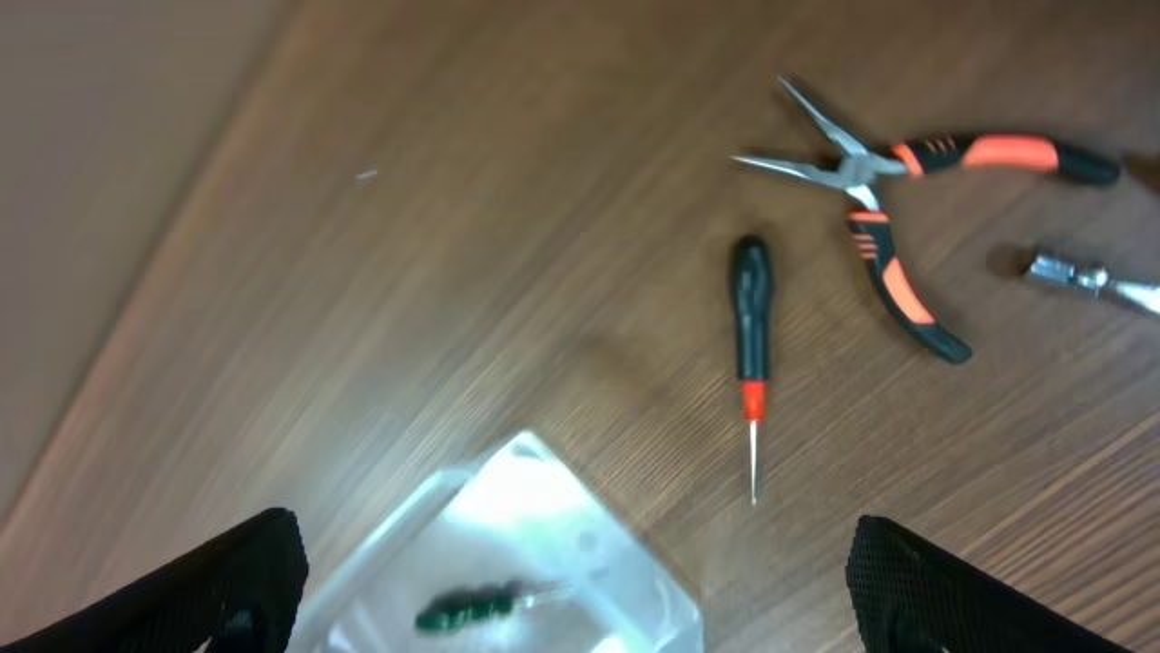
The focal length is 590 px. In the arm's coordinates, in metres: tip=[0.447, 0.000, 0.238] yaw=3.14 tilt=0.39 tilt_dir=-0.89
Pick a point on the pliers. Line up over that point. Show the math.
Pliers: at (972, 151)
Where the gripper would land: (687, 329)
Gap right in the image ≈ 0.132 m
Gap up in the image ≈ 0.091 m
Image right, in the arm's axes = (cos(yaw), sin(yaw)) = (cos(3.14), sin(3.14)) = (-1.000, 0.002)
Image up, in the arm's axes = (-sin(yaw), cos(yaw)) = (-0.002, -1.000)
Move = gap right · image right + gap up · image up = 0.132 · (-1.000, 0.002) + 0.091 · (-0.002, -1.000) = (-0.132, -0.091) m
Target = tip + move = (0.447, 0.000) + (-0.132, -0.091) = (0.315, -0.091) m
Length of the move = √((-0.132)² + (-0.091)²) = 0.160 m
Lined up before the move (within 0.02 m)? 0.160 ≥ 0.02, so no
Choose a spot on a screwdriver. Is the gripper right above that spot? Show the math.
Screwdriver: at (751, 271)
Where the gripper would land: (687, 329)
Gap right in the image ≈ 0.033 m
Gap up in the image ≈ 0.034 m
Image right, in the arm's axes = (cos(yaw), sin(yaw)) = (cos(3.14), sin(3.14)) = (-1.000, 0.002)
Image up, in the arm's axes = (-sin(yaw), cos(yaw)) = (-0.002, -1.000)
Move = gap right · image right + gap up · image up = 0.033 · (-1.000, 0.002) + 0.034 · (-0.002, -1.000) = (-0.033, -0.034) m
Target = tip + move = (0.447, 0.000) + (-0.033, -0.034) = (0.414, -0.034) m
Length of the move = √((-0.033)² + (-0.034)²) = 0.047 m
Lined up (within 0.02 m)? 0.047 ≥ 0.02, so no
